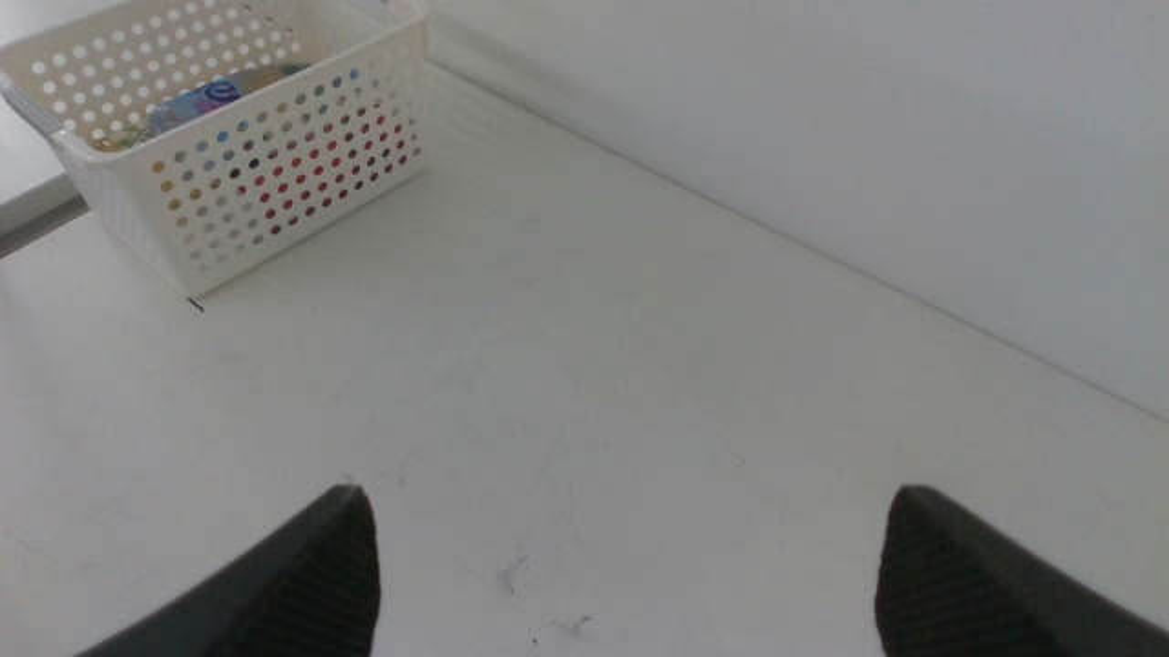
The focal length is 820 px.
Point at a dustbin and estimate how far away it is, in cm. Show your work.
Pixel: (274, 156)
Edge pixels: (53, 149), (426, 149)
Apparent size = 426 − 53 = 373 px
Physical size ≈ 28.5 cm
Distance from the camera = focal length × physical size ÷ apparent size = 820 × 28.5 ÷ 373 = 62.7 cm
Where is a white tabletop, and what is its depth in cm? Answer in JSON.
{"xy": [603, 382], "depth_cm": 57.8}
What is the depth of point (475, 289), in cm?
63.5
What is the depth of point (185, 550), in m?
0.483
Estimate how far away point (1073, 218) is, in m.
0.528
